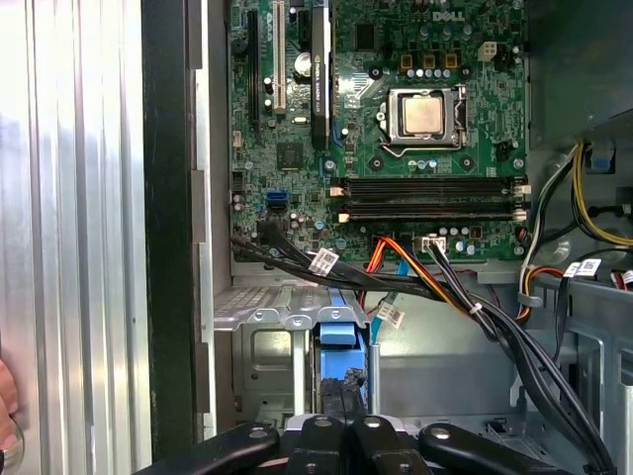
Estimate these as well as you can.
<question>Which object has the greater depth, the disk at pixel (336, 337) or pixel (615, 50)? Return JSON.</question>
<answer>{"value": "pixel (615, 50)"}</answer>
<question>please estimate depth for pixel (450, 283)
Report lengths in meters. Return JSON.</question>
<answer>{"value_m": 0.274}</answer>
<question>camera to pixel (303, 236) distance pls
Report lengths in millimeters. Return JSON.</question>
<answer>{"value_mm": 321}</answer>
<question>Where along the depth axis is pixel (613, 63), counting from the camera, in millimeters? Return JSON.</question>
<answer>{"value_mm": 238}</answer>
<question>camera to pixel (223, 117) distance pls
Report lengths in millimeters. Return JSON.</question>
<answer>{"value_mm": 301}</answer>
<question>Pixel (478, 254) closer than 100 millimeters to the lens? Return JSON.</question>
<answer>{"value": false}</answer>
